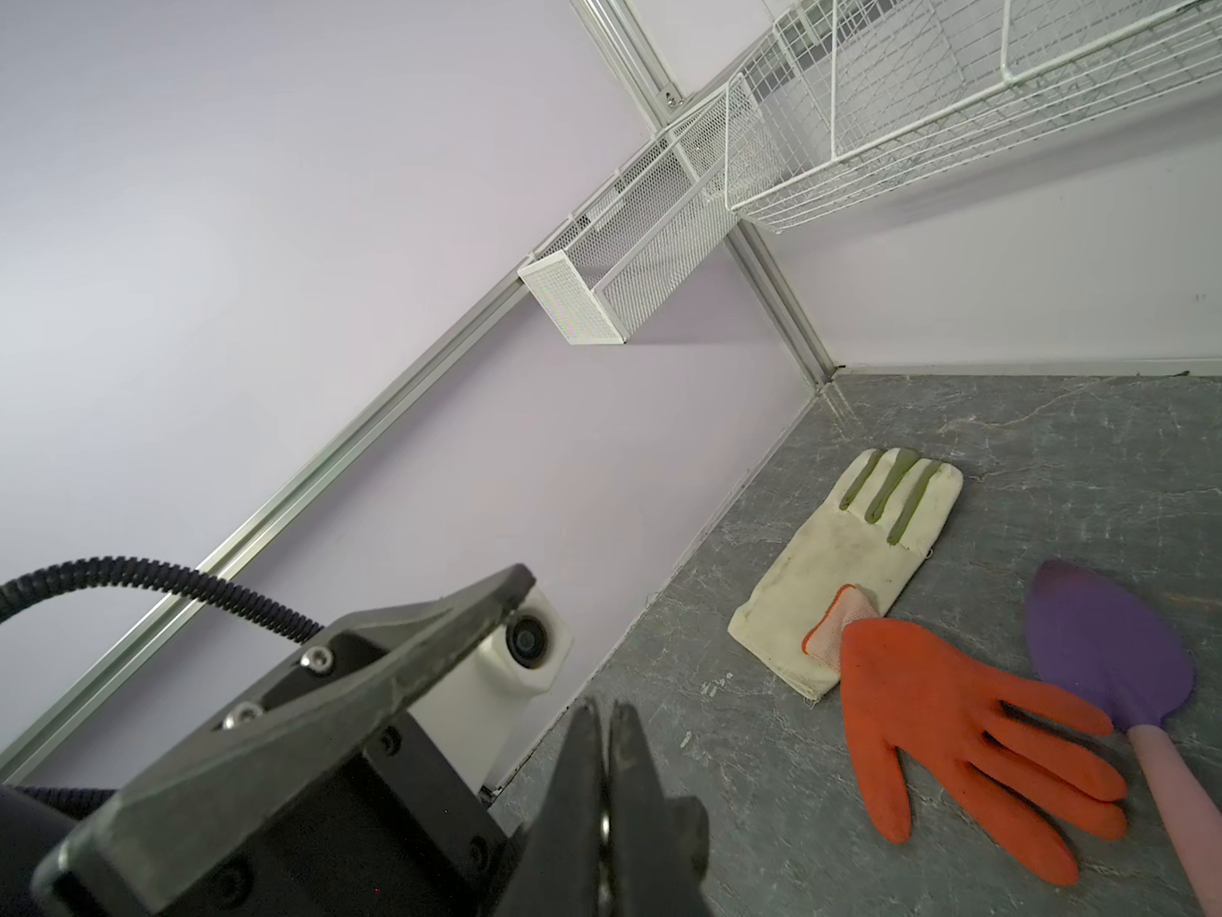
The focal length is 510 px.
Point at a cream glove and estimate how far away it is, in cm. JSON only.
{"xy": [864, 539], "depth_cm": 49.5}
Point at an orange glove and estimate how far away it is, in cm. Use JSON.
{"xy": [921, 698], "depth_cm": 35.9}
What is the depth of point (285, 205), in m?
0.510
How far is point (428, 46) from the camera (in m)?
0.550
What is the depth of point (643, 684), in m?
0.572
